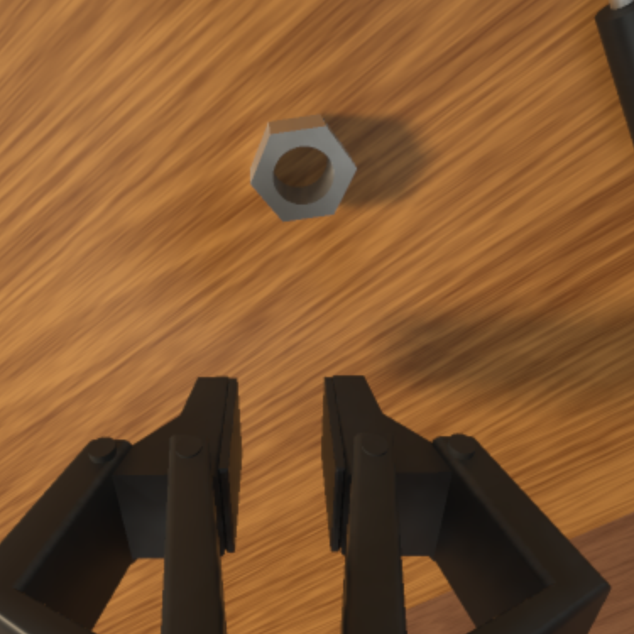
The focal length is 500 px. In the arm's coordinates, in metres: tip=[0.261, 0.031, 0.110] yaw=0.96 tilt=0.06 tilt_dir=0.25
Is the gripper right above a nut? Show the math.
Nut: at (310, 195)
Where the gripper would land: (275, 338)
Error right in the picture ≈ 0.008 m
Error up in the picture ≈ 0.044 m
Picture right, in the arm's axes = (cos(yaw), sin(yaw)) = (cos(0.96), sin(0.96)) = (0.574, 0.819)
Picture up, in the arm's axes = (-sin(yaw), cos(yaw)) = (-0.819, 0.574)
Move = error right · picture right + error up · picture up = 0.008 · (0.574, 0.819) + 0.044 · (-0.819, 0.574) = (-0.031, 0.032) m
New position = tip + move = (0.261, 0.031) + (-0.031, 0.032) = (0.230, 0.063) m
Length of the move = √((-0.031)² + 0.032²) = 0.045 m
Lined up (within 0.02 m)? 0.045 ≥ 0.02, so no
